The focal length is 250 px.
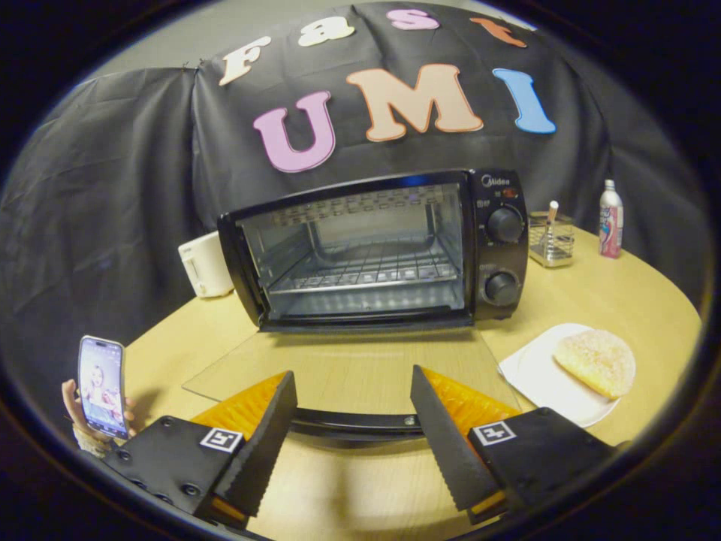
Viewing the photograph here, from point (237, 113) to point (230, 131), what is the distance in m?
0.089

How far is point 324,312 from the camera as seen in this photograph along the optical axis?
30.8cm

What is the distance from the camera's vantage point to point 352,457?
0.140 meters

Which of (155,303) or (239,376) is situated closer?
(239,376)

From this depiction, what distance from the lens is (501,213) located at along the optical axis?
0.666 feet

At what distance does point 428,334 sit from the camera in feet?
0.933

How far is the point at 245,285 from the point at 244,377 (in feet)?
0.431

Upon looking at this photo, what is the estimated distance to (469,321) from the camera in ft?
0.836

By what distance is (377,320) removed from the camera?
277 mm

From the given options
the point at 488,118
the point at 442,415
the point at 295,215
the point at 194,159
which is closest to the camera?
the point at 442,415

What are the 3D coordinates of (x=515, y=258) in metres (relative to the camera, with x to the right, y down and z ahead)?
(0.165, -0.017, 0.225)

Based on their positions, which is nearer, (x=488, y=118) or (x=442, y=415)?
(x=442, y=415)

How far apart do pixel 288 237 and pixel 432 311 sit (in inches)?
9.88

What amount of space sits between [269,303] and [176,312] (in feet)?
1.244

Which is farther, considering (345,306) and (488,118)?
(488,118)

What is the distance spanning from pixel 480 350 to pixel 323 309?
0.201m

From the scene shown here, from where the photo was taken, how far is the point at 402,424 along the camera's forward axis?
12.0cm

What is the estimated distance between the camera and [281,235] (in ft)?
1.164

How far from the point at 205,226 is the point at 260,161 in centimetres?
37.1

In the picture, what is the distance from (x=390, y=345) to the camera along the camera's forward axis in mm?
276

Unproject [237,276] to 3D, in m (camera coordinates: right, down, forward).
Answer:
(-0.151, 0.008, 0.276)

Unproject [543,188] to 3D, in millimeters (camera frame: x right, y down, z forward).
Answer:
(572, -302, 569)

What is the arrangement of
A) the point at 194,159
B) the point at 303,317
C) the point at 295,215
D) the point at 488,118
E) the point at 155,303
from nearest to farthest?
the point at 295,215 < the point at 303,317 < the point at 488,118 < the point at 155,303 < the point at 194,159
